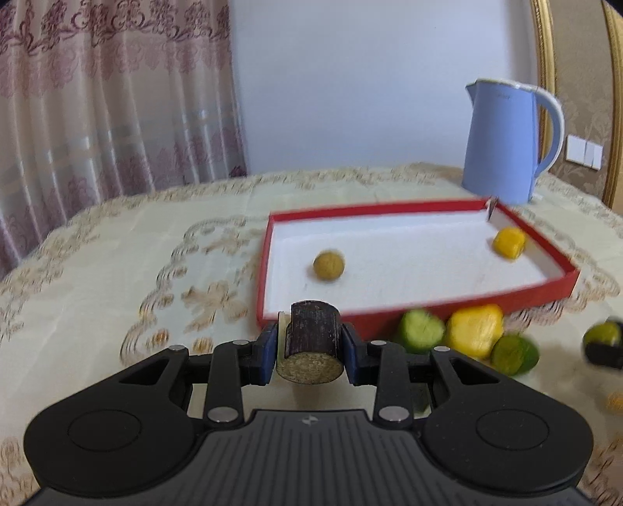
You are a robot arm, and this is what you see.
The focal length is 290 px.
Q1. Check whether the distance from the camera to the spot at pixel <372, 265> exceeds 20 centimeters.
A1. Yes

